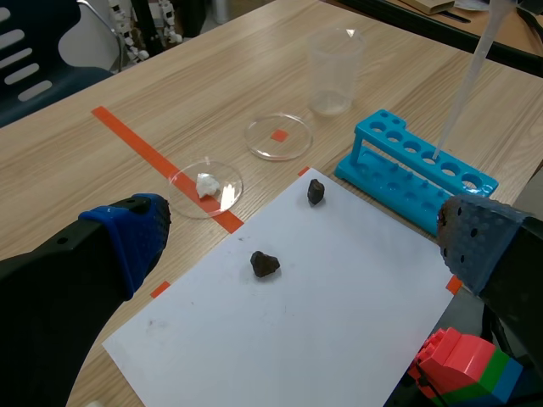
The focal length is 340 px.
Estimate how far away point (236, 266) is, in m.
0.34
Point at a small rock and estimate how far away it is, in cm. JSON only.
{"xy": [265, 264], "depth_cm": 32.5}
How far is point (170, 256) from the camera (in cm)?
35.1
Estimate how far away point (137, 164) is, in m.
0.44
